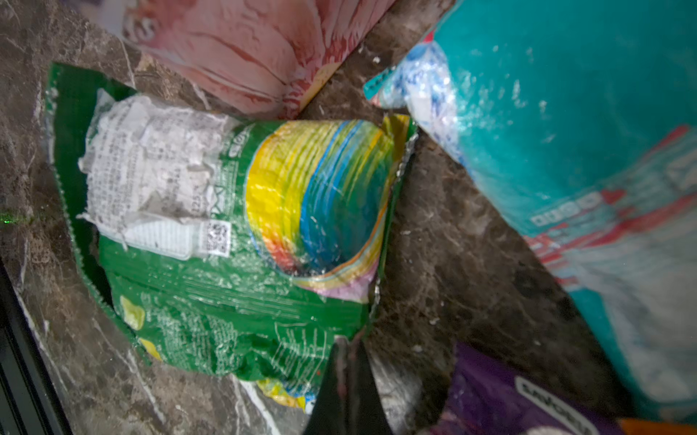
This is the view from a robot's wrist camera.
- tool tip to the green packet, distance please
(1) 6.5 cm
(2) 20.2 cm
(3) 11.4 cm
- 1
